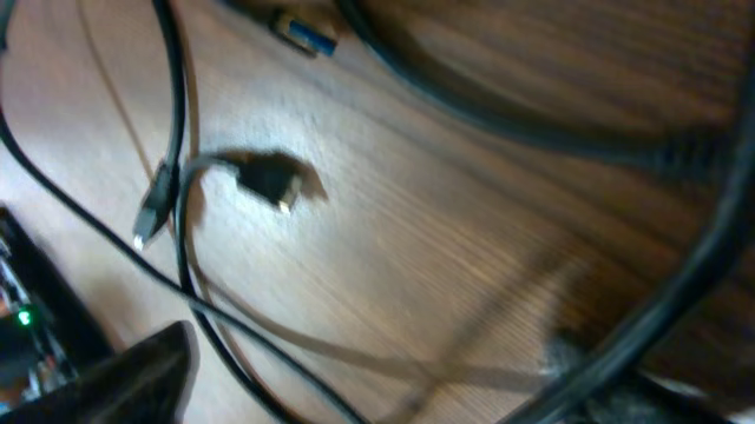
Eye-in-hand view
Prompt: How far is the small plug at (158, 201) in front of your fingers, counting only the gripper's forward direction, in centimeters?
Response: 11 centimeters.

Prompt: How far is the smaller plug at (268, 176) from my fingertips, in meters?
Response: 0.08 meters.

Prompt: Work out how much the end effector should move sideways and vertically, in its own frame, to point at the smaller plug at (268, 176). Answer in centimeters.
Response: Left by 4 centimeters / up by 2 centimeters.

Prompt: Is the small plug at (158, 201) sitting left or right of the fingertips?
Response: Left.

